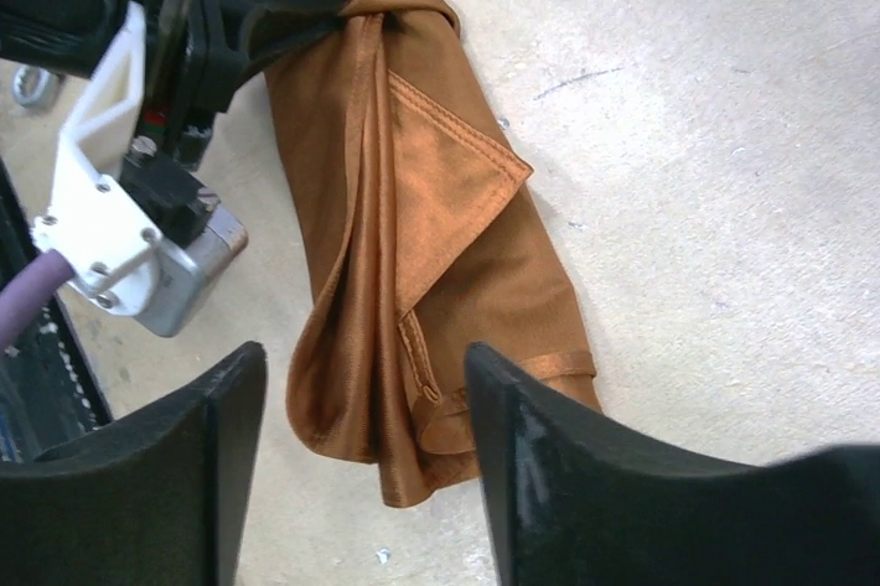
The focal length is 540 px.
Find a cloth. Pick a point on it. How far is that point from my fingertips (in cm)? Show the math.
Where the fingertips would meet: pixel (364, 352), depth: about 15.0 cm
Cloth: pixel (439, 276), depth: about 20.8 cm
Forward = object depth - fingertip depth = 20.8 - 15.0 = 5.8 cm
Right of the fingertips: about 2.8 cm
Down from the fingertips: about -2.3 cm
Distance = sqrt(forward^2 + right^2 + down^2) = sqrt(5.8^2 + 2.8^2 + (-2.3)^2) = 6.8 cm
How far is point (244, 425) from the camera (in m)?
0.120
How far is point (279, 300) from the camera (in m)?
0.253
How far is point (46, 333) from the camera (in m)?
0.306
